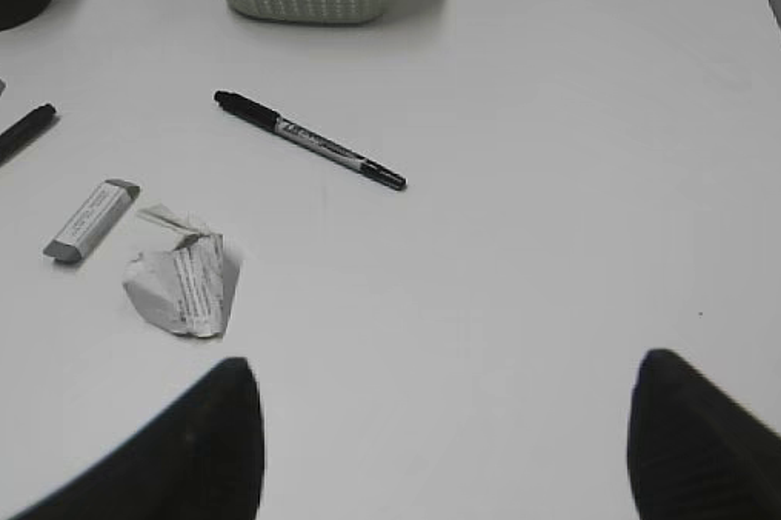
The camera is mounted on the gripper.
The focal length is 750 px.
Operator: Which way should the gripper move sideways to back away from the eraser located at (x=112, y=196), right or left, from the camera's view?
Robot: right
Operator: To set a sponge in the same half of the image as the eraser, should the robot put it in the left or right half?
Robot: left
